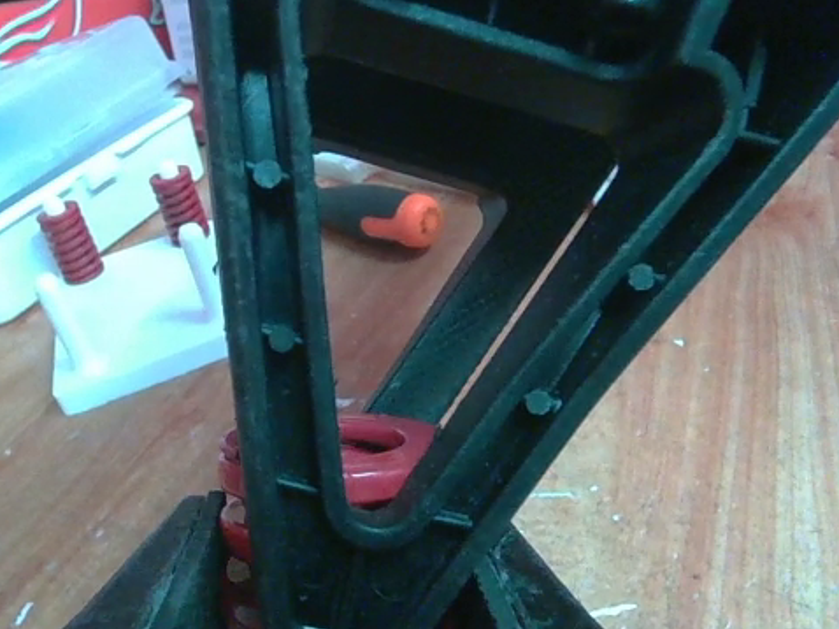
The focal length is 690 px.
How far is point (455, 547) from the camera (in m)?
0.07
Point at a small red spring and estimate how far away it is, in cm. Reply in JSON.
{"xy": [65, 229], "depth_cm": 45.9}
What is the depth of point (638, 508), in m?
0.25
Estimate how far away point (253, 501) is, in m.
0.06
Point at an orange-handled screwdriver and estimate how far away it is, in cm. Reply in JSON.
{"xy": [365, 211], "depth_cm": 44.5}
